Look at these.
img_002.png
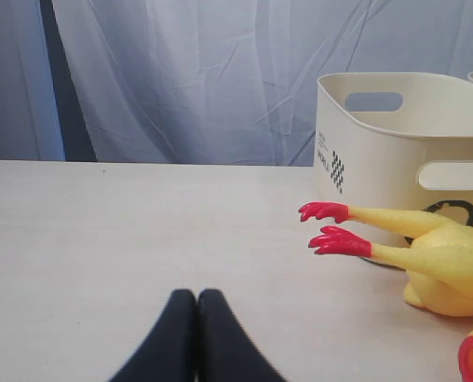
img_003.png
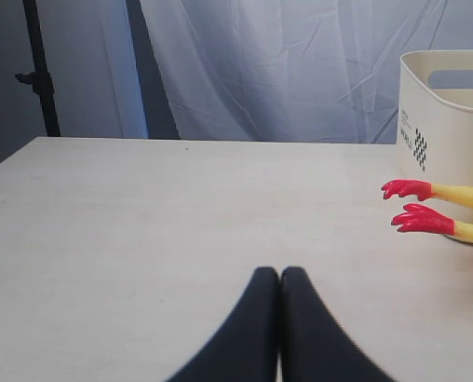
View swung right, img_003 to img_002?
Yes
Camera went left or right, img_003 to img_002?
Right
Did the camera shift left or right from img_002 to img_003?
Left
